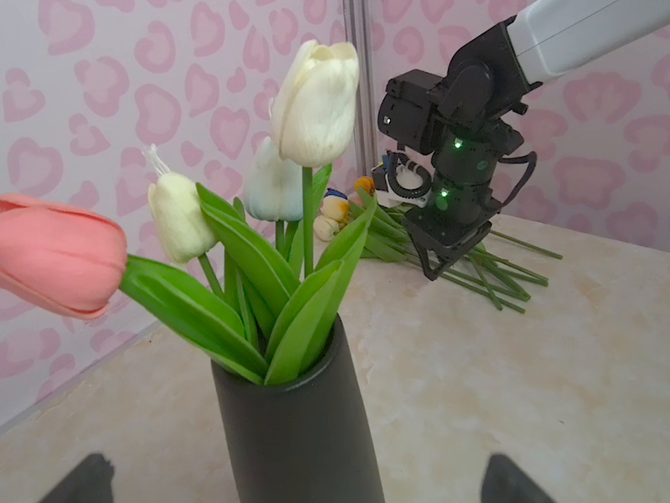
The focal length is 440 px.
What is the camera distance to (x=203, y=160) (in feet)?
2.014

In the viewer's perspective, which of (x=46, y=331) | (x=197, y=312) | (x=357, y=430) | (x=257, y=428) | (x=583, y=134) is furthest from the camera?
(x=583, y=134)

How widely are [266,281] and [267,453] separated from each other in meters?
0.080

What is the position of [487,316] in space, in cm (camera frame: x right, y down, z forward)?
(17.5, 6.9, 53.8)

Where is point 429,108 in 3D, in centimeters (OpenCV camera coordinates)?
(9.1, -13.4, 44.1)

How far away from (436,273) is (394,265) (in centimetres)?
10.2

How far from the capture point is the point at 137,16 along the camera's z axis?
1.623 feet

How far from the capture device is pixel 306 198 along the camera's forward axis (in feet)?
0.715

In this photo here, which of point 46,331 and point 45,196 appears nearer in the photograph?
point 45,196

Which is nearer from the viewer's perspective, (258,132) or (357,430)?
(357,430)

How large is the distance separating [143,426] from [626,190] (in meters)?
0.692

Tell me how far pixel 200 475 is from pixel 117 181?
0.337 meters

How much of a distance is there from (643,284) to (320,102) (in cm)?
54.4

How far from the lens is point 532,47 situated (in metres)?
0.346

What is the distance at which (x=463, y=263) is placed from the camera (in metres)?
0.620

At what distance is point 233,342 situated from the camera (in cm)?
20.2

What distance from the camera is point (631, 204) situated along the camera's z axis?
26.07 inches

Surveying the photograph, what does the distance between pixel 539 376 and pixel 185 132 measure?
502mm

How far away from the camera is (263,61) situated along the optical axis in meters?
0.650

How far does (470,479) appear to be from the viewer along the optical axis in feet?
1.260

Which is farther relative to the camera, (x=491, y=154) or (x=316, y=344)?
(x=491, y=154)

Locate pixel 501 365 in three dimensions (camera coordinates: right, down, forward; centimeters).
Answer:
(16.8, 10.8, 47.7)

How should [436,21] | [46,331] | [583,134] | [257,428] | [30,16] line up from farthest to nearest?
[436,21] → [583,134] → [46,331] → [30,16] → [257,428]
